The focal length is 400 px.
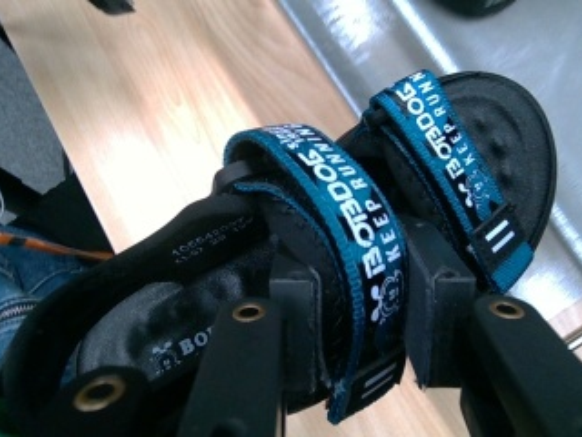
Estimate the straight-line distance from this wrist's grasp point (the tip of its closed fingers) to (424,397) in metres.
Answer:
0.299

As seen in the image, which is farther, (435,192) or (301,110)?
(301,110)

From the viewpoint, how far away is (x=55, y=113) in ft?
1.428

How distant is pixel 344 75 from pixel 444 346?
372 mm

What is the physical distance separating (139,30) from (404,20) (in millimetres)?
285

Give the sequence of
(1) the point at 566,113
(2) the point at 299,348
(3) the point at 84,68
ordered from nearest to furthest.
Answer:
(2) the point at 299,348 < (1) the point at 566,113 < (3) the point at 84,68

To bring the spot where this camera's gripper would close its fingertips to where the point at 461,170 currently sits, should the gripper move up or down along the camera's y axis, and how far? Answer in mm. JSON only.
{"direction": "up", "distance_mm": 18}

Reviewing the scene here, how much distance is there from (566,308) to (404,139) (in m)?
0.352

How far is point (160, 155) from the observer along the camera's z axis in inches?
16.28

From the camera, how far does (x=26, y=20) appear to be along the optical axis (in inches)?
18.03

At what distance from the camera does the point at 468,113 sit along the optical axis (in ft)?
0.394

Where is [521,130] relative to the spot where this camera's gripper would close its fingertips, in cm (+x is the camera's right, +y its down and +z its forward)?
(5.2, -3.4, 0.4)

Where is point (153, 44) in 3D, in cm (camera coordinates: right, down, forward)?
(-14.6, -18.6, 43.5)

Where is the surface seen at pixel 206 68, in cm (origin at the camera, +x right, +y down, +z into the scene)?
(-8.8, -15.8, 42.3)

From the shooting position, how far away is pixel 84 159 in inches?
16.65

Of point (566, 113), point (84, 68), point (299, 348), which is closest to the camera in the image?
point (299, 348)

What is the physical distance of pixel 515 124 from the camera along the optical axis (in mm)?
116

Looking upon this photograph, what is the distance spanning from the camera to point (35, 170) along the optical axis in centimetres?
133.8

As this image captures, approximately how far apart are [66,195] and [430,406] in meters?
0.477

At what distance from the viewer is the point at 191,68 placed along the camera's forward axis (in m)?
0.425

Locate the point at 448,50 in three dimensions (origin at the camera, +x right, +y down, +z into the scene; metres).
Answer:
(0.162, -0.173, 0.392)

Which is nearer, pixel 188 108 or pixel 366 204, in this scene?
pixel 366 204

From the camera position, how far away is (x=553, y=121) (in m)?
0.367

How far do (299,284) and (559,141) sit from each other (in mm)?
399

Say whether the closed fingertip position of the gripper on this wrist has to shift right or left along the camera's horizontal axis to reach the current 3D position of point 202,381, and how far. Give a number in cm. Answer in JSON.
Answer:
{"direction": "left", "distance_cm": 3.0}

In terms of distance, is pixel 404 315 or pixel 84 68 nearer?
pixel 404 315
